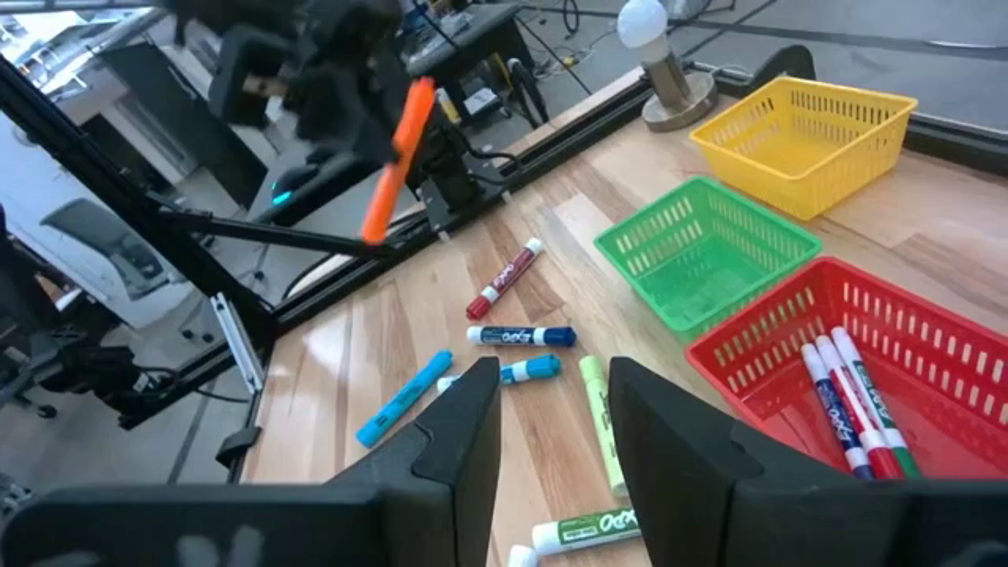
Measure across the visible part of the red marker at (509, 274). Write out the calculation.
Physical span ~ 12.0 cm
Opposite edges: (469, 318), (539, 243)
Span in the image = sqrt((539 - 469)**2 + (318 - 243)**2) = 103 px
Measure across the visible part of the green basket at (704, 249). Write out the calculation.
Physical span ~ 12.4 cm
Opposite edges: (640, 293), (761, 207)
Span in the image = sqrt((761 - 640)**2 + (293 - 207)**2) = 148 px
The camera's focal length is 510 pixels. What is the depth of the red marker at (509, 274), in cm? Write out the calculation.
Distance from the camera = focal length * physical span / span in the image = 510 * 12.0 / 103 = 59.4 cm
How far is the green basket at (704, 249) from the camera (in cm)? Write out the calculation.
Distance from the camera = focal length * physical span / span in the image = 510 * 12.4 / 148 = 42.7 cm
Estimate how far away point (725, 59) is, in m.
2.771
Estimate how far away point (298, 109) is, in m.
0.361
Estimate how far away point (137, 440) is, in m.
2.673
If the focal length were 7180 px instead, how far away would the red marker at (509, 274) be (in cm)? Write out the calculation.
Distance from the camera = focal length * physical span / span in the image = 7180 * 12.0 / 103 = 836.5 cm
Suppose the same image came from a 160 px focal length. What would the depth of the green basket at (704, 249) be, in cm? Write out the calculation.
Distance from the camera = focal length * physical span / span in the image = 160 * 12.4 / 148 = 13.4 cm
